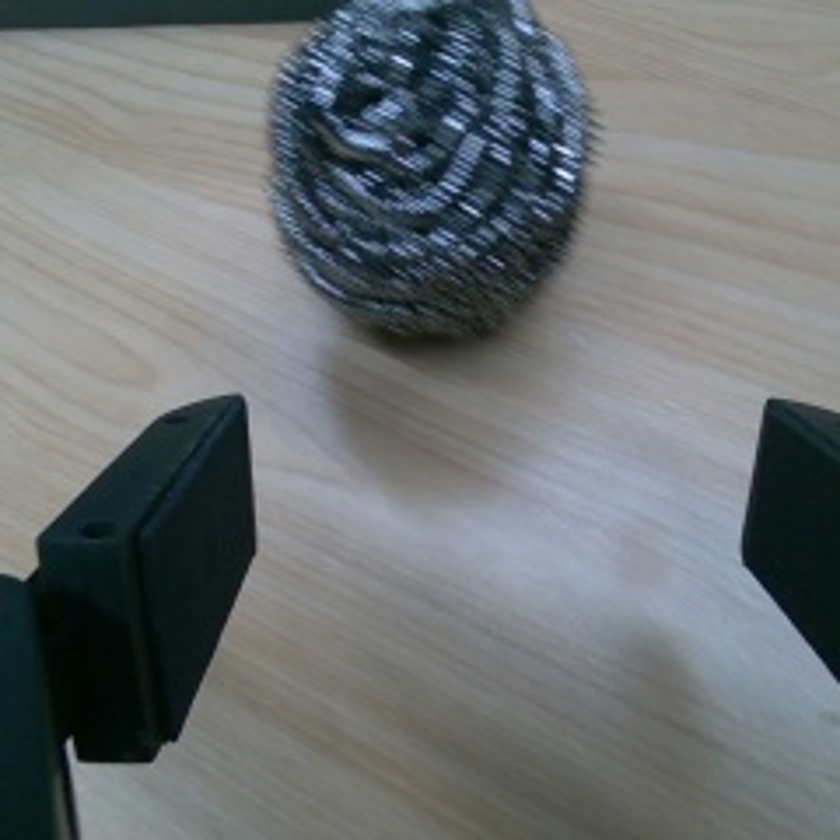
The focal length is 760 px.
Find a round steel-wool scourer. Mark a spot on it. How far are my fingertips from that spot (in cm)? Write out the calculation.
Where the fingertips would meet: at (496, 463), depth ≈ 11.2 cm
Round steel-wool scourer: at (428, 96), depth ≈ 12.0 cm
Ahead = object depth - fingertip depth = 12.0 - 11.2 = 0.8 cm
Right of the fingertips ≈ -1.0 cm
Down from the fingertips ≈ -5.8 cm
Straight-line distance = √(ahead² + right² + down²) = √(0.8² + (-1.0)² + (-5.8)²) = 5.9 cm
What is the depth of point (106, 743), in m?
0.070
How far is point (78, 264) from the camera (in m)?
0.173
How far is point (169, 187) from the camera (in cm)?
18.4
